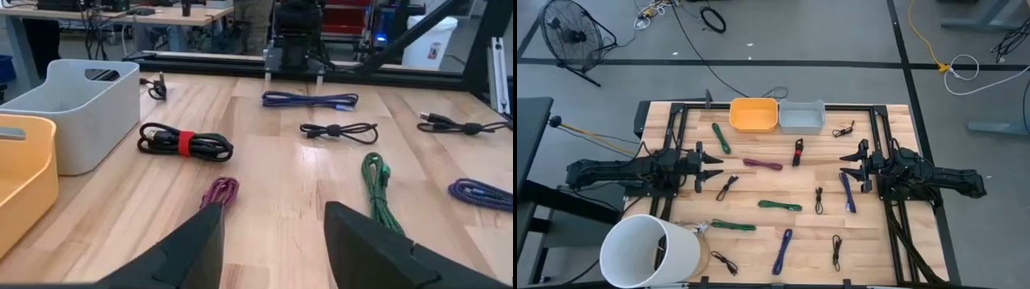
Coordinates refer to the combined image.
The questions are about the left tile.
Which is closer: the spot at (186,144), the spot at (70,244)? spot at (70,244)
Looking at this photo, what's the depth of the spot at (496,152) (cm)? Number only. 48.4
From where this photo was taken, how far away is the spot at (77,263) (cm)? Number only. 26.8
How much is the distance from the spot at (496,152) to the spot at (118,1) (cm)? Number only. 202.4
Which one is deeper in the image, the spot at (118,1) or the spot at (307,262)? spot at (118,1)
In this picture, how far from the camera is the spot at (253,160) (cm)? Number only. 43.2
